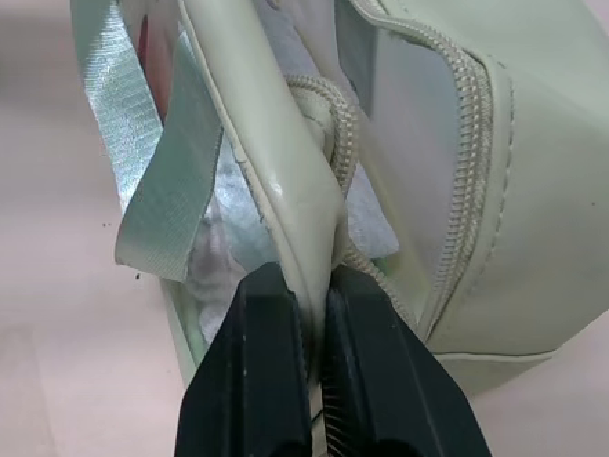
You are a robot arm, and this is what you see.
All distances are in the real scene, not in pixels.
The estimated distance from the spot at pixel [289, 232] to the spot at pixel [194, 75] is 4.1 centimetres.
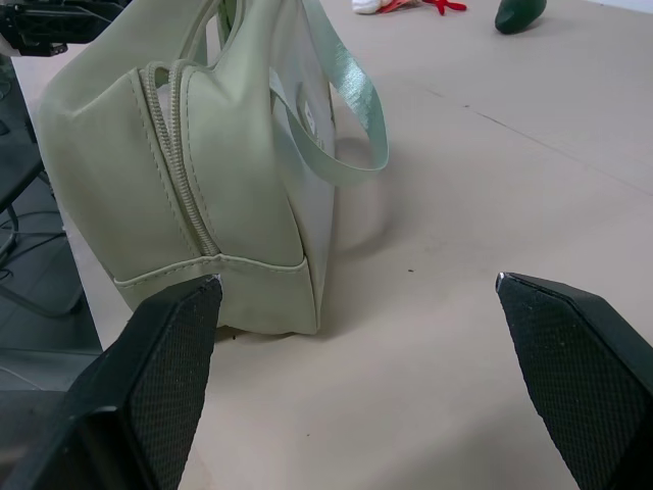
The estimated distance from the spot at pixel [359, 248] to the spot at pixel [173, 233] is 12.4 centimetres.
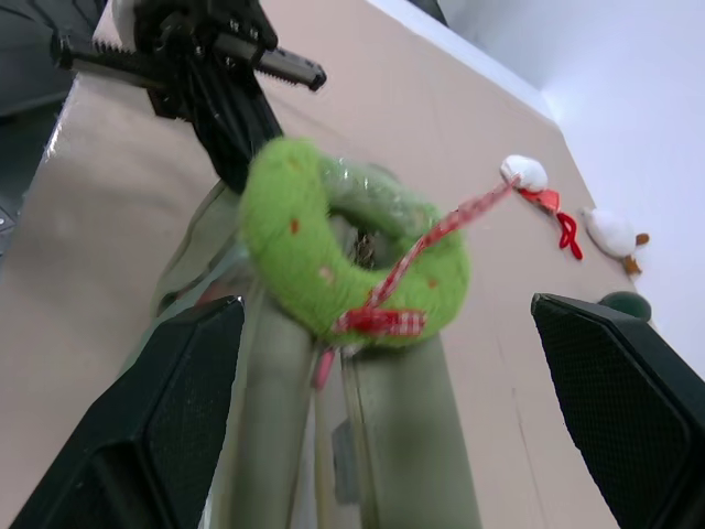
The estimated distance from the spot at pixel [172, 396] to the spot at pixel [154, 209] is 25.4 centimetres.
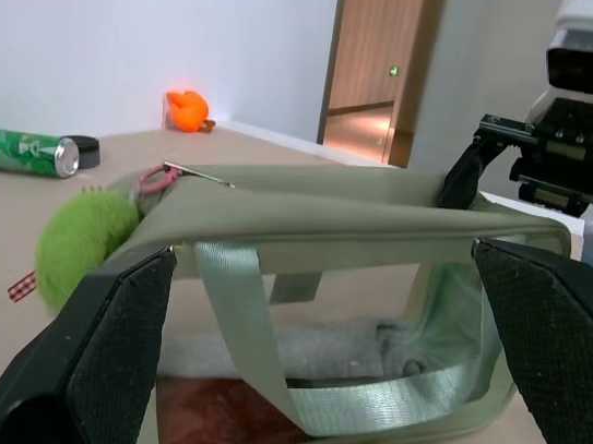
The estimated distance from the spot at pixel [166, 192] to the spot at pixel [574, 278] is 16.5 centimetres.
